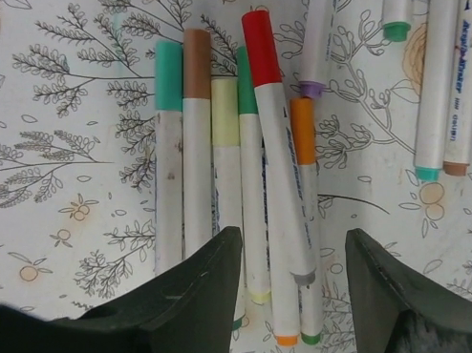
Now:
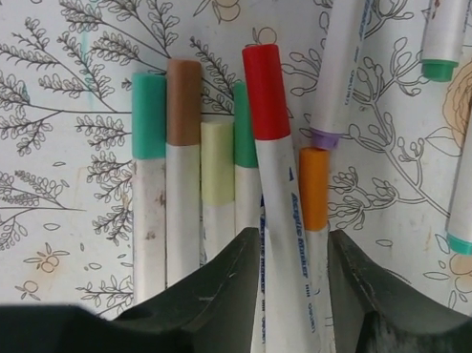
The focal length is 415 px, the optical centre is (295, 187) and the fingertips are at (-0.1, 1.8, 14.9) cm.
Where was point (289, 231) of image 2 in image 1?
[285, 160]
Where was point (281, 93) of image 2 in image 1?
[274, 52]
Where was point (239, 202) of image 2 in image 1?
[244, 145]
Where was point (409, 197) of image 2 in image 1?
[382, 138]
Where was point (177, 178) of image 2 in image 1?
[192, 125]
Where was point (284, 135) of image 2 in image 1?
[278, 82]
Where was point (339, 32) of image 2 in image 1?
[318, 4]
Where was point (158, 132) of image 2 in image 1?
[176, 89]
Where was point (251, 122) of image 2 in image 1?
[251, 75]
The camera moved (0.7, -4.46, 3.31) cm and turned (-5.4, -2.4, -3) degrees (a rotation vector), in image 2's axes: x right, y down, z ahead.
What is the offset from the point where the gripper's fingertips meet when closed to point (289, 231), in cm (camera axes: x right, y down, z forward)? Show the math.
Same point in image 1: (285, 160)
Lens distortion: small
With the camera's turn undone = (285, 160) rotated by (5.4, 2.4, 3) degrees = (305, 120)
Disparity in y = 120 - 231 = -111 px
Pixels from centre = 120 - 187 = -67 px
Depth = (focal length * move down - pixels from centre * move ahead) / disparity = (415 * (-4.46) - (-67) * 3.31) / (-111) = (-1850.9 - (-221.77)) / (-111) = -1629.13 / (-111) = 14.7 cm
Right of the camera = (x - centre x) * depth / focal length = (289 - 295) * 14.7 / 415 = -0.2 cm
Down from the camera = (y - centre y) * depth / focal length = (231 - 187) * 14.7 / 415 = 1.6 cm
From the fingertips = (right, down, depth) - fingertips = (-0.2, 1.6, 14.7) - (-0.1, 1.8, 14.9) = (-0.1, -0.2, -0.2) cm
Would the fingertips close on that exact spot? yes
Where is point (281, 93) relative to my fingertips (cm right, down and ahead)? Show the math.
Same point in image 1: (274, 52)
Lens distortion: small
With the camera's turn undone = (274, 52) rotated by (5.4, 2.4, 3) degrees = (299, 7)
Disparity in y = 7 - 93 = -86 px
Pixels from centre = 7 - 187 = -180 px
Depth = (focal length * move down - pixels from centre * move ahead) / disparity = (415 * (-4.46) - (-180) * 3.31) / (-86) = (-1850.9 - (-595.8)) / (-86) = -1255.1 / (-86) = 14.6 cm
Right of the camera = (x - centre x) * depth / focal length = (281 - 295) * 14.6 / 415 = -0.5 cm
Down from the camera = (y - centre y) * depth / focal length = (93 - 187) * 14.6 / 415 = -3.3 cm
From the fingertips = (right, down, depth) - fingertips = (-0.5, -3.3, 14.6) - (-0.1, 1.8, 14.9) = (-0.4, -5.1, -0.3) cm
Would the fingertips close on that exact spot? no
